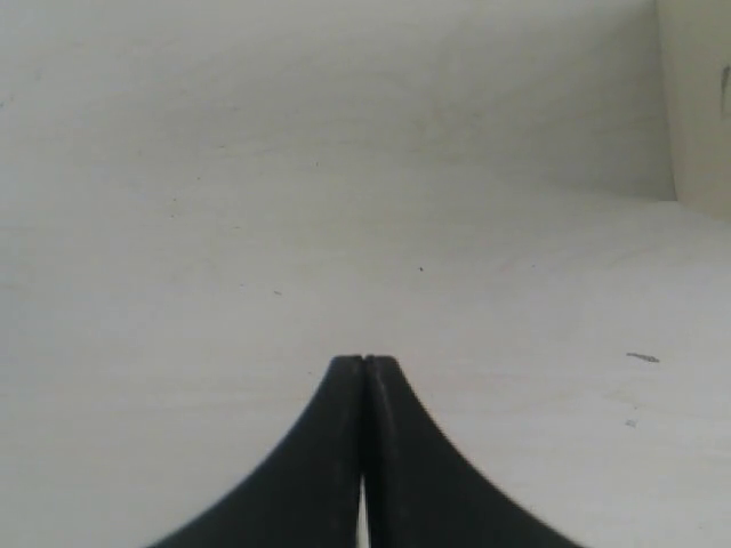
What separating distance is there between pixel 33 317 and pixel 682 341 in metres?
0.302

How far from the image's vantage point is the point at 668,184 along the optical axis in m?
0.226

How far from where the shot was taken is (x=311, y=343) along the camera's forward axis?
10.45 inches

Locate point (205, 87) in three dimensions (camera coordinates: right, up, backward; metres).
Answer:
(-0.068, 0.069, -0.242)

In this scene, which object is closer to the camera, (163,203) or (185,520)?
(163,203)

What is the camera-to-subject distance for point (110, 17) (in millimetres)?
240

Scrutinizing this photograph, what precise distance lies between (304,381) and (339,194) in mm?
93

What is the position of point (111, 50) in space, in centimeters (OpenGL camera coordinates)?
(-10.8, 8.5, -24.3)

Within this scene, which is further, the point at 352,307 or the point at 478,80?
the point at 352,307

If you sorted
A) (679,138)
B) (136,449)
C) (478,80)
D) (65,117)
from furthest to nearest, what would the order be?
(136,449) → (65,117) → (478,80) → (679,138)

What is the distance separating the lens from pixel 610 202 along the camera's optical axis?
0.232 meters

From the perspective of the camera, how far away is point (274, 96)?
239 mm

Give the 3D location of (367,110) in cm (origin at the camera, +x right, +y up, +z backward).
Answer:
(0.2, 5.8, -23.5)

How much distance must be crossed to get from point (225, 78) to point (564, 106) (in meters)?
0.140

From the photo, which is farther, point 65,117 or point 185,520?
point 185,520

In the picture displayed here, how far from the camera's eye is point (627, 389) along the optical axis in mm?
251

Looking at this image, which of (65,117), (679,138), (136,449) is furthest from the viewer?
(136,449)

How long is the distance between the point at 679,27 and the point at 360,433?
18.6 centimetres

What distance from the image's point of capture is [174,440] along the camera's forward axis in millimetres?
289

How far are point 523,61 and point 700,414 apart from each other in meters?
0.172

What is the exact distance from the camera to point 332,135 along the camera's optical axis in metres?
0.240

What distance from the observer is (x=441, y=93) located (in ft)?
0.754

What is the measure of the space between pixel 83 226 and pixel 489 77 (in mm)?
195
